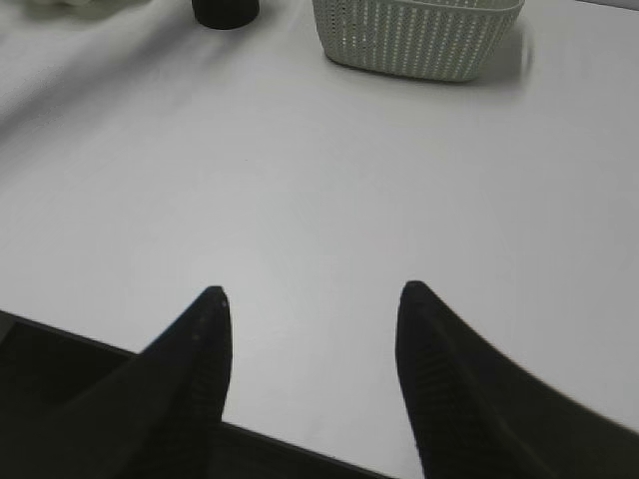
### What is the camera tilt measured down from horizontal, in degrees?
57

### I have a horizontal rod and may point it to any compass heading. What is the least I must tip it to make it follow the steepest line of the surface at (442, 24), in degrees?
86

